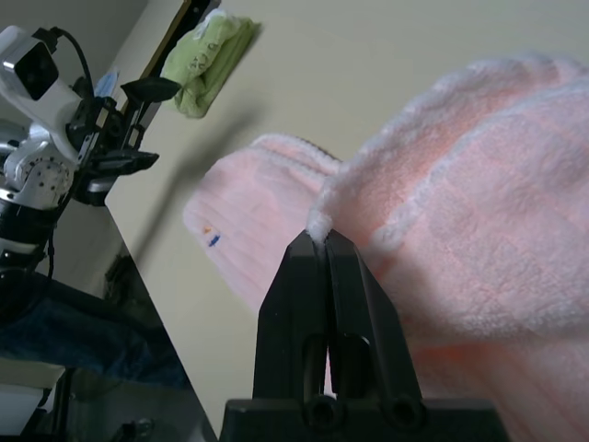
depth excess of pixel [288, 14] over pixel [477, 158]:
295 mm.
distant one of pixel [251, 172], pixel [508, 376]:
Pixel [251, 172].
Euclidean distance pixel [288, 14] to pixel [477, 158]:
379 mm.
camera-to-pixel [524, 19] distance:
189 mm.
camera distance difference pixel [186, 118] vs pixel [540, 22]:
390 mm.
measured distance pixel [524, 19] to pixel [186, 118]:
482 mm.
pixel [251, 172] to pixel [540, 22] straight line:
206 mm.
